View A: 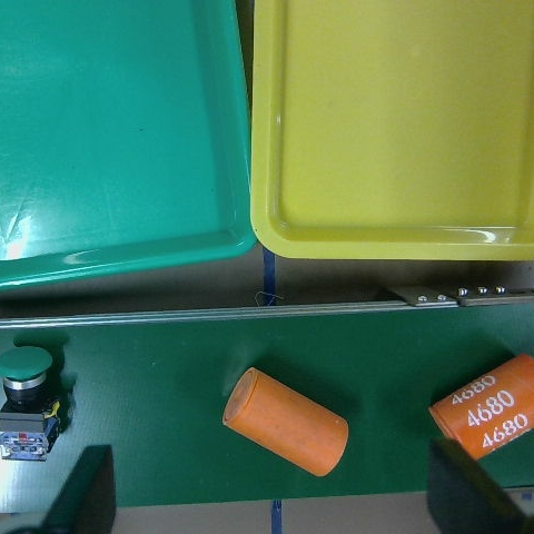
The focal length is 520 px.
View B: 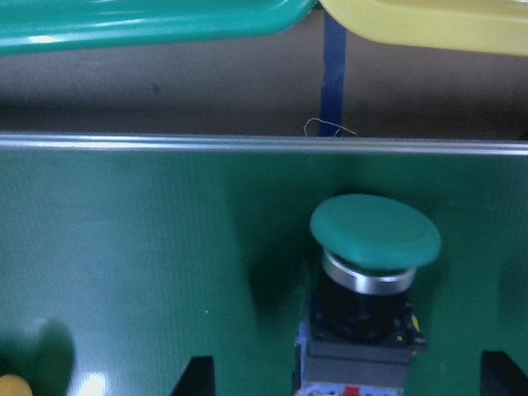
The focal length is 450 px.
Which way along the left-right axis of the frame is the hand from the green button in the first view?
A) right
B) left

A)

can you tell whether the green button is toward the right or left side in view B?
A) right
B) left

A)

